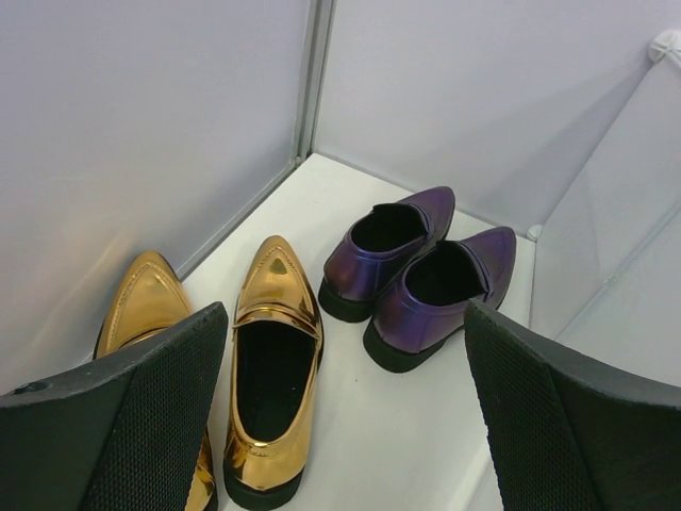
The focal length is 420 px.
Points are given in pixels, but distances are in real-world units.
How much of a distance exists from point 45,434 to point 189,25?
435mm

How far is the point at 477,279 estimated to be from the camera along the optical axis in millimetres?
471

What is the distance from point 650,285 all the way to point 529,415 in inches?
12.45

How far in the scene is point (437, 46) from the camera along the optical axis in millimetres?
594

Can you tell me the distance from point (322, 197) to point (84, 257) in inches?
14.00

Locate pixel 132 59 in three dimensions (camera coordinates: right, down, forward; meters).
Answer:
(-0.183, -0.171, 0.354)

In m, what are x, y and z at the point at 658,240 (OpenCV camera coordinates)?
(0.257, -0.015, 0.340)

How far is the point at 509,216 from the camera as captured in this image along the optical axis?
71.0 centimetres

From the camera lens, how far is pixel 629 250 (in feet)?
1.222

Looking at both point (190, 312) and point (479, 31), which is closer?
point (190, 312)

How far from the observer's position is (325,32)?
63.1cm

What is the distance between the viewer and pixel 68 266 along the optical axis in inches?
14.90

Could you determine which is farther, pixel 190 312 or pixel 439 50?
pixel 439 50

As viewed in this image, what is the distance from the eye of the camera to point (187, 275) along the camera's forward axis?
0.509 metres

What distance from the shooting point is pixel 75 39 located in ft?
0.987

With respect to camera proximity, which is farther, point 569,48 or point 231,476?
point 569,48

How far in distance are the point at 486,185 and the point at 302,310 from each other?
0.424 meters

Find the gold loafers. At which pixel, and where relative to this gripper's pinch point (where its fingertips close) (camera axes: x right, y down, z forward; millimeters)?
(279, 292), offset (-68, 17, 289)
